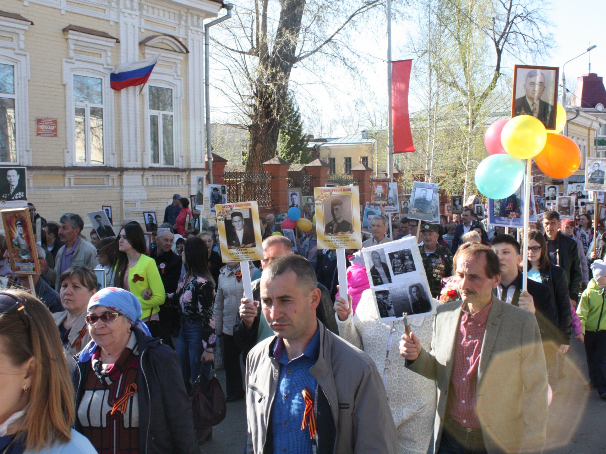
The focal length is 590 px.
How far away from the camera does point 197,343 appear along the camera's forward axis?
5927mm

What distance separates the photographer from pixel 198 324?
5.88 meters

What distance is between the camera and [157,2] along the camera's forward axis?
54.4ft

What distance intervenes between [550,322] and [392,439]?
3.03m

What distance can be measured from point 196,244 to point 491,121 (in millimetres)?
25504

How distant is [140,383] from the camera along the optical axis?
9.69ft

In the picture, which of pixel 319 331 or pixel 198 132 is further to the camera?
pixel 198 132

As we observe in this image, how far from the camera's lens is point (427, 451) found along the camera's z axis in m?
3.82

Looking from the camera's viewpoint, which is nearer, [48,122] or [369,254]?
[369,254]

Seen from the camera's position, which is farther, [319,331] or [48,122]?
[48,122]

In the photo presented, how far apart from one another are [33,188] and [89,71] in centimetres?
342

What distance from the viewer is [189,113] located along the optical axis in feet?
58.8

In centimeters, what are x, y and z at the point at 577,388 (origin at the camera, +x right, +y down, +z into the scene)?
(322, 190, 694)

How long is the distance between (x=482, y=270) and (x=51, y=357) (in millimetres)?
2344

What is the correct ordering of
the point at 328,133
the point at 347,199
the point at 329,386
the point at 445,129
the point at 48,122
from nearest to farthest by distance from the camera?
1. the point at 329,386
2. the point at 347,199
3. the point at 48,122
4. the point at 328,133
5. the point at 445,129

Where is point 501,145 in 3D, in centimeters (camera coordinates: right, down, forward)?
(201, -83, 600)

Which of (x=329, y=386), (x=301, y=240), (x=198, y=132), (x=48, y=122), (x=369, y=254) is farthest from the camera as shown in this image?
(x=198, y=132)

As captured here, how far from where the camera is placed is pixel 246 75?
71.1 ft

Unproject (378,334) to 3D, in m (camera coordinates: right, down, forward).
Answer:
(0.49, 0.70, 3.87)

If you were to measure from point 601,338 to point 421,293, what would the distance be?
410 cm

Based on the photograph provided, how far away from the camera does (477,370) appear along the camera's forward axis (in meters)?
3.27

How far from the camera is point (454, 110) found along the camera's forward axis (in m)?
28.5

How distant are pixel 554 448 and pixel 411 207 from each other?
168 inches
